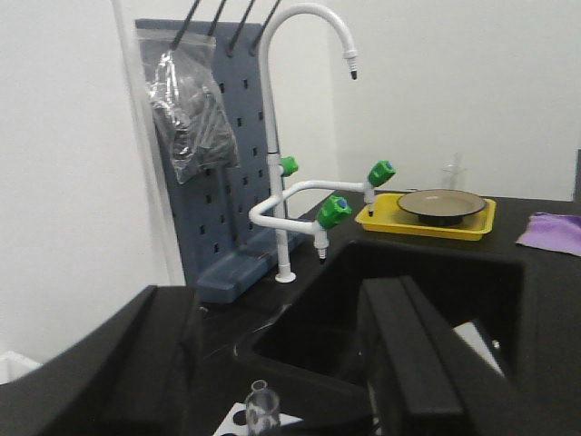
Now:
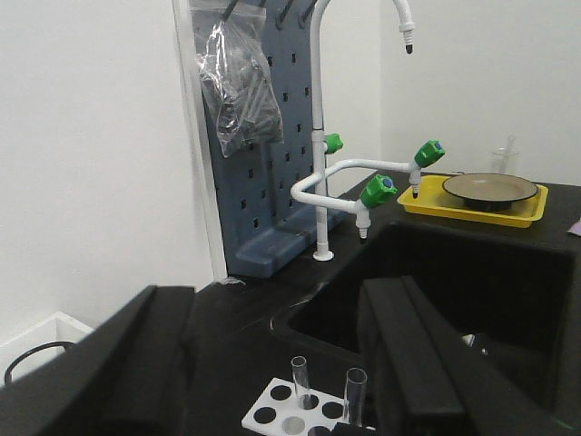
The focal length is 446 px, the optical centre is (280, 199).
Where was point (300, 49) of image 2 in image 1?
[252, 75]
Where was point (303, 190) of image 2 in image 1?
[262, 213]
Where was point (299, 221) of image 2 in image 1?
[259, 244]
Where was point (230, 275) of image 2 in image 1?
hidden
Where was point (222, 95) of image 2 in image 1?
[175, 122]
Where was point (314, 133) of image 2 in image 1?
[269, 156]
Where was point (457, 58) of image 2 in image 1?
[403, 81]
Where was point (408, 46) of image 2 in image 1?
[353, 72]
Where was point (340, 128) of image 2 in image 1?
[296, 151]
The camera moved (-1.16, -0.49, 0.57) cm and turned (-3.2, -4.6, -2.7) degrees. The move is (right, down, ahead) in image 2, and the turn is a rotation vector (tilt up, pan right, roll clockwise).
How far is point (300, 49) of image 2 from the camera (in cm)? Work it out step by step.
In image 1: (252, 75)
Lens distortion: small
With the camera's turn undone = (252, 75) rotated by (3.2, 4.6, 2.7) degrees = (294, 48)
Disparity in x = 294 - 300 = -6 px, too small to triangulate
Depth by eye ≈ 104.6 cm
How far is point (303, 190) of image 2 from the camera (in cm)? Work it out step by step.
In image 1: (262, 213)
Lens distortion: small
With the camera's turn undone = (262, 213) rotated by (3.2, 4.6, 2.7) degrees = (298, 188)
Disparity in x = 298 - 303 = -5 px, too small to triangulate
Depth by eye ≈ 87.9 cm
